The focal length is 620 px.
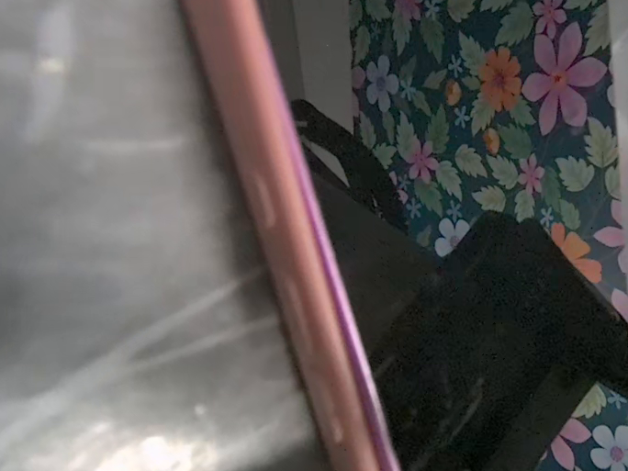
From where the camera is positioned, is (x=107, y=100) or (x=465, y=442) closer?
(x=107, y=100)

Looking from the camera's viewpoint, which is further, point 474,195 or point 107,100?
point 474,195

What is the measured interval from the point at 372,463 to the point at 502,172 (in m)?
0.047

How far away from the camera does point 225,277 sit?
0.080 metres

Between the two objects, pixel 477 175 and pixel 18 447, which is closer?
pixel 18 447

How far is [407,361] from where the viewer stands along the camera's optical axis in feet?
0.316

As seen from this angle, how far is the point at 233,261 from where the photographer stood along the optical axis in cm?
8.0

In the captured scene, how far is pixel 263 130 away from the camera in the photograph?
0.231ft

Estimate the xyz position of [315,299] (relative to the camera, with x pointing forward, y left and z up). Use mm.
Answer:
(78, -1, -7)

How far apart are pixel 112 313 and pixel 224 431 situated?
0.84 inches

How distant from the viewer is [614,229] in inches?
3.79

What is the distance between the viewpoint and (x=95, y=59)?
67 mm

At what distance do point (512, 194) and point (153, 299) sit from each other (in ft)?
0.184

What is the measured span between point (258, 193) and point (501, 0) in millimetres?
47

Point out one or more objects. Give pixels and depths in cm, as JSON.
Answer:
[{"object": "pink phone case", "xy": [218, 22], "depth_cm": 6.8}]

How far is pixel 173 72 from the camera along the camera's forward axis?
0.072 meters

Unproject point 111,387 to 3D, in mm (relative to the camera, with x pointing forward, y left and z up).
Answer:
(74, 20, -15)

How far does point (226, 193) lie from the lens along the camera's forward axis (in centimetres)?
7.8
